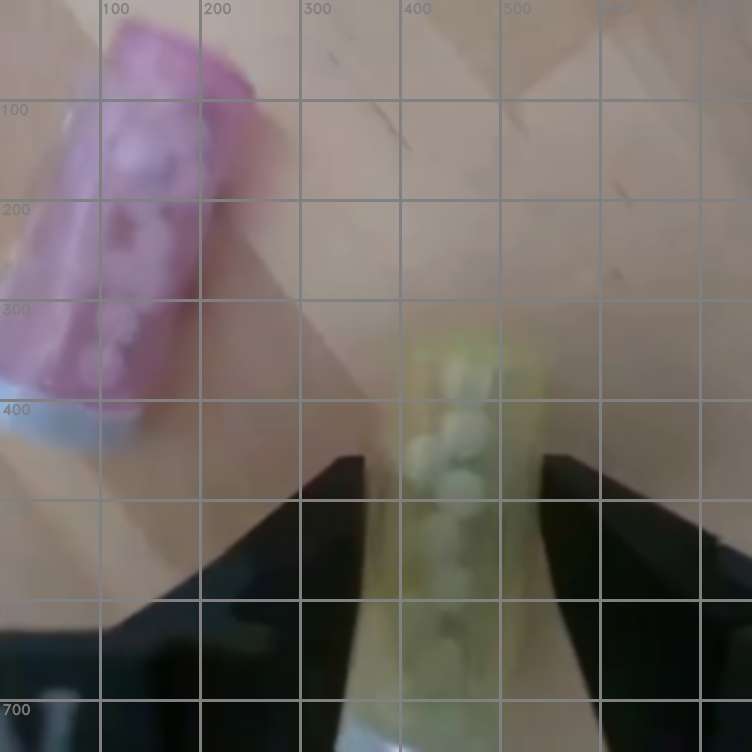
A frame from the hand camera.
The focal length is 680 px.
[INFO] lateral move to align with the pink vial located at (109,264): left 4.8 cm
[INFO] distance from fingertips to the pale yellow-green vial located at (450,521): 1.2 cm
